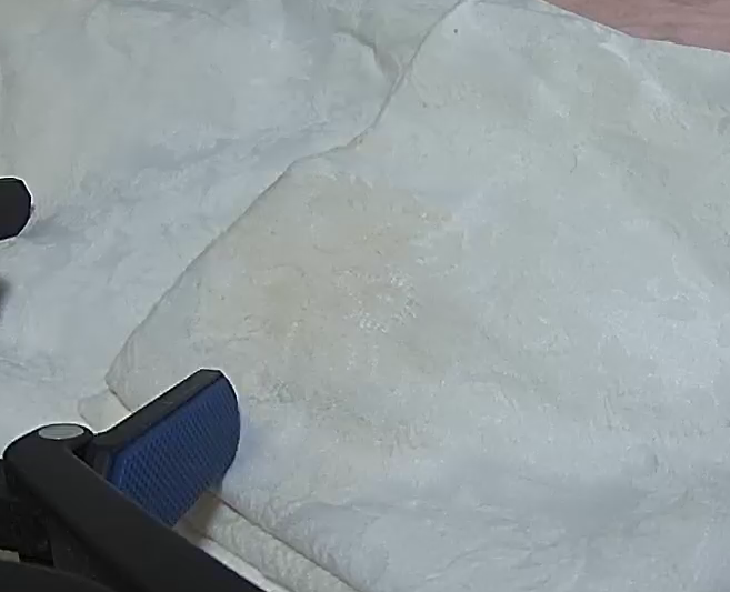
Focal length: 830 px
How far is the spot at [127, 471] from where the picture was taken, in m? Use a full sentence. From where the picture was taken, the spot at [127, 471] is about 0.107 m away.
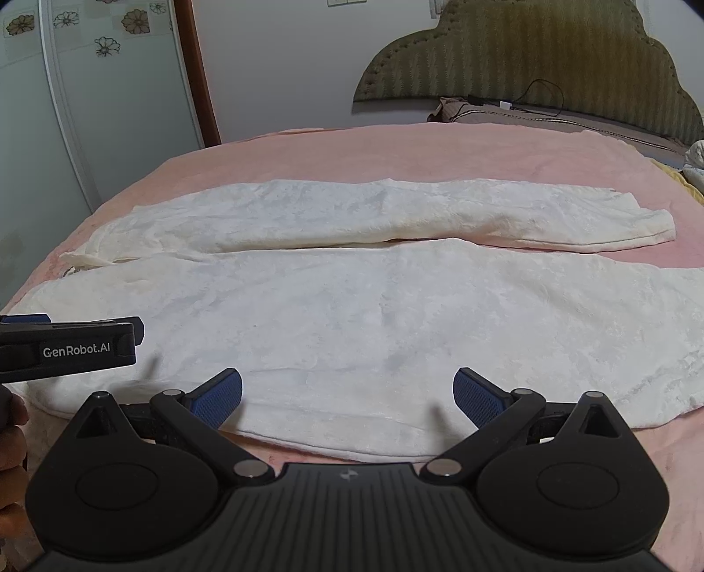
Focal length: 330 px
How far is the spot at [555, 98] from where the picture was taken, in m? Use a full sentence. From where the picture was taken, the spot at [555, 98] is about 0.997 m away.
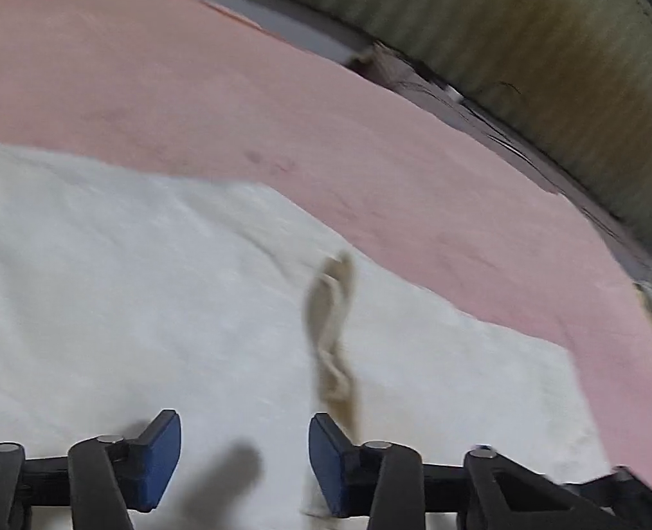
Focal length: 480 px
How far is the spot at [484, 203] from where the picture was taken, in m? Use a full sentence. From where the picture was taken, the spot at [484, 203] is about 0.587 m away.
